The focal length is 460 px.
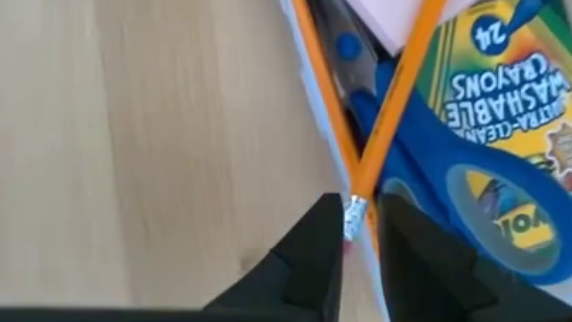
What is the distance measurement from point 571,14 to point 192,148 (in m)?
0.183

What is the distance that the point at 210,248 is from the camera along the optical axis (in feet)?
0.648

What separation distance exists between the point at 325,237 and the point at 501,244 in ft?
0.352

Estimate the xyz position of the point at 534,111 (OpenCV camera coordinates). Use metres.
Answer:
(0.093, -0.019, 0.167)

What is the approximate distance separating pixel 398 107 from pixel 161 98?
97 mm

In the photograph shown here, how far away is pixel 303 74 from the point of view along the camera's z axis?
0.640 ft

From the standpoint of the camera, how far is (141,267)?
0.196 meters

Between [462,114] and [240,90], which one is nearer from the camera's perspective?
[462,114]

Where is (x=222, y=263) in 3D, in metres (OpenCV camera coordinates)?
(-0.027, 0.043, 0.198)

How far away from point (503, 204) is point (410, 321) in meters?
0.101

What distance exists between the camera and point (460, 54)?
0.168 metres

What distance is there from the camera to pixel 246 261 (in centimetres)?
19.9

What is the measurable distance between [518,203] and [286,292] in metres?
0.129

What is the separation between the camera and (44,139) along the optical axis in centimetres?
19.1

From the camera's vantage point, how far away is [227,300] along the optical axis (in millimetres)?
63

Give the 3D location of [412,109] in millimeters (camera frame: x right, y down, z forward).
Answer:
(47, -19, 168)

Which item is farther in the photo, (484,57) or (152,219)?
(152,219)

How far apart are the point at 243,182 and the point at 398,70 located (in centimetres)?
7.9

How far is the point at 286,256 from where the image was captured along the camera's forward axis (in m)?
0.075

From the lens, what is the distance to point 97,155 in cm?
19.3

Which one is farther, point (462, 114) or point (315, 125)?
point (315, 125)
